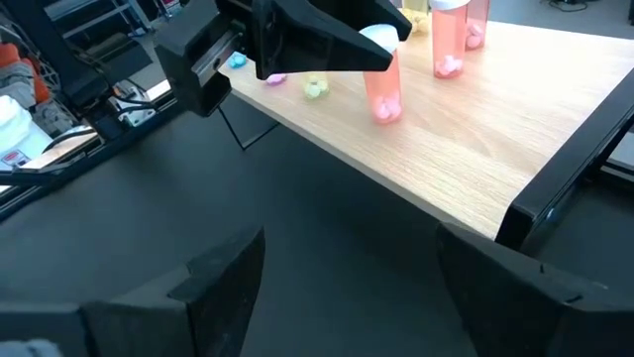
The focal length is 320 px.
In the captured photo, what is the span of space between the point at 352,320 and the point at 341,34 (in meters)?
0.241

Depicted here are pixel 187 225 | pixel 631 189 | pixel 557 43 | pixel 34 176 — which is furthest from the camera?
pixel 34 176

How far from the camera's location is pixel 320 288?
32.3 centimetres

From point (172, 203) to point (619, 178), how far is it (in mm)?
526

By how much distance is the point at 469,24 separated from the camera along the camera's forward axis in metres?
0.257

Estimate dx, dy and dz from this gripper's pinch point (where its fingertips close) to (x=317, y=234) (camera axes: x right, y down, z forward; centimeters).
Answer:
(-1.2, 4.3, 25.7)

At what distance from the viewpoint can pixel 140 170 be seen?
0.552 m

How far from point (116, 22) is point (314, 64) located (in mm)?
4385

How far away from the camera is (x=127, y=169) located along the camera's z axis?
56.4cm

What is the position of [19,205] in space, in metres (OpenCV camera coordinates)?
(-0.534, 0.045, 0.564)

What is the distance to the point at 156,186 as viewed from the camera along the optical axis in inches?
20.00

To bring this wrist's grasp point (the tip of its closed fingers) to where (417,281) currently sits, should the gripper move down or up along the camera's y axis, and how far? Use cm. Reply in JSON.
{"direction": "down", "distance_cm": 7.6}

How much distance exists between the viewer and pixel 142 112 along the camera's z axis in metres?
0.639

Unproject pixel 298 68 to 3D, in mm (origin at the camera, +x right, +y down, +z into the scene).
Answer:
(-13, -72, 206)

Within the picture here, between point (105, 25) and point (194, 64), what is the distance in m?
4.351

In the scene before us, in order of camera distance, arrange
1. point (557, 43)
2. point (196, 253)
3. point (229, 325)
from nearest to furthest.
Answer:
point (229, 325)
point (557, 43)
point (196, 253)

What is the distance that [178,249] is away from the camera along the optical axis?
408 millimetres

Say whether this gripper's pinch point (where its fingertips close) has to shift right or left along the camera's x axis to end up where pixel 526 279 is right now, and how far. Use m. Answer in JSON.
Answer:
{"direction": "right", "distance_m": 0.032}

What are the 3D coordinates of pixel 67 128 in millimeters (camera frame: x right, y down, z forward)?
(-1934, -400, 2440)

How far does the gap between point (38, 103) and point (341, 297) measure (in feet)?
9.691

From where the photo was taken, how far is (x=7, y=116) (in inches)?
69.89

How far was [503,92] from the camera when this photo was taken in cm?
22.4

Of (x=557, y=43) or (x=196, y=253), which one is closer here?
(x=557, y=43)

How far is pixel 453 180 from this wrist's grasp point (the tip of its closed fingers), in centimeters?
10.5

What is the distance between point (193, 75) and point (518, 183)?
0.587 feet

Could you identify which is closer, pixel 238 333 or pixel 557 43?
pixel 238 333

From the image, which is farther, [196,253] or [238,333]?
[196,253]
